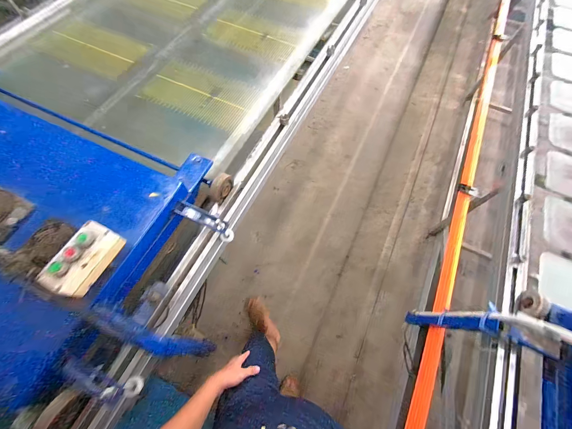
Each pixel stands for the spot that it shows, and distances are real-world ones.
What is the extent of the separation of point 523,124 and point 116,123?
5.239ft

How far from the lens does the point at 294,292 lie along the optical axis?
144.3 centimetres

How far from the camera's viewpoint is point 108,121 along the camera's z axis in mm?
953

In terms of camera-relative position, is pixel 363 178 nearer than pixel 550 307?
No

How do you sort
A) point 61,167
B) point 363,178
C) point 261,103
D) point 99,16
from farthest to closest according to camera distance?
point 363,178 → point 99,16 → point 261,103 → point 61,167

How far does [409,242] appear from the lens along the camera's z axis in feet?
5.007

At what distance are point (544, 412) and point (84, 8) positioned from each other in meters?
2.162

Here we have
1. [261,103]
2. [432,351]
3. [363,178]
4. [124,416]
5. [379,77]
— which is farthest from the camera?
[379,77]

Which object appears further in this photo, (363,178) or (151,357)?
(363,178)

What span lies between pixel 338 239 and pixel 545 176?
3.125 feet

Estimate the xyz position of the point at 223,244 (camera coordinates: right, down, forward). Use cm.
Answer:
(-20.5, 9.9, 82.4)

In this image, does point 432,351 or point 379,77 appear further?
point 379,77

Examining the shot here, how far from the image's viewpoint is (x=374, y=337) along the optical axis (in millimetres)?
1311

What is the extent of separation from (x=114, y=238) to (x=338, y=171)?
1507 mm

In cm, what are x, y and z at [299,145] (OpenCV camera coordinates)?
(10.1, -50.9, 184.9)

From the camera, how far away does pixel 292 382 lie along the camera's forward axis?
1206 mm

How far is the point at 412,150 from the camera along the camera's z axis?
1.886 metres

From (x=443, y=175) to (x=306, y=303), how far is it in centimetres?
136.7

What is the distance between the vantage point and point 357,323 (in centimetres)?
134.4

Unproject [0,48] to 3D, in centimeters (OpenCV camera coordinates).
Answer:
(-119.2, -69.1, 103.9)

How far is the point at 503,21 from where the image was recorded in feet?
5.958

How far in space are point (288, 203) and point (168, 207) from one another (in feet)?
3.298

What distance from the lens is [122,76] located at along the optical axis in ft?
3.389
